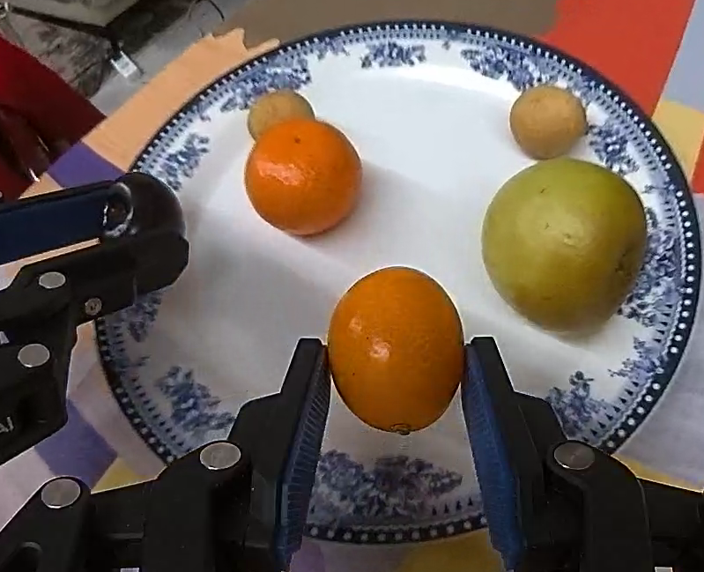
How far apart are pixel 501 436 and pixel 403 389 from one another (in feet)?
0.094

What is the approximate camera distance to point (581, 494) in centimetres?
6.8

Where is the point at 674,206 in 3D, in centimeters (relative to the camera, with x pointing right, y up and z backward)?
(10.9, 2.4, -15.9)

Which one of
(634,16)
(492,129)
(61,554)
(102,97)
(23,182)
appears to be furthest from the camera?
(102,97)

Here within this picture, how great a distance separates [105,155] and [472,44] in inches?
7.17

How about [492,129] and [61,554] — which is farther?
[492,129]

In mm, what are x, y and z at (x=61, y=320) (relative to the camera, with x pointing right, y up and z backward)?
(-66, -10, -111)

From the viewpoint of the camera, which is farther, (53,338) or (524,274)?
(524,274)

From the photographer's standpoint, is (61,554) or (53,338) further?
(53,338)

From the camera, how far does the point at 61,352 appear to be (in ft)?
0.345

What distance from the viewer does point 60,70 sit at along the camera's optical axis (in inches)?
65.76

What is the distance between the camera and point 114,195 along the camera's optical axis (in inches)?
6.25

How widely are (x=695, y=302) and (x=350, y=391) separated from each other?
0.107 m

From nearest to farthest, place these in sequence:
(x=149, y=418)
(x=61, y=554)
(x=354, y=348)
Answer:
(x=61, y=554) < (x=354, y=348) < (x=149, y=418)

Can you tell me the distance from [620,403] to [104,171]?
23.2cm

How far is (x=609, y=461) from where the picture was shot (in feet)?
0.242

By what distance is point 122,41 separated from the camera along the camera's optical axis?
165.7cm

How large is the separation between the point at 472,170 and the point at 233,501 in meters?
0.153

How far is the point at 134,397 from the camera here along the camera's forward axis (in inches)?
6.31

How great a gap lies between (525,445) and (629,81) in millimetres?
199

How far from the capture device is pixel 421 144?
0.673 ft

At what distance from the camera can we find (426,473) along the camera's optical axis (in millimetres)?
138

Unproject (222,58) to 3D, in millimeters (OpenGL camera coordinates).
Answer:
(-70, 118, -264)
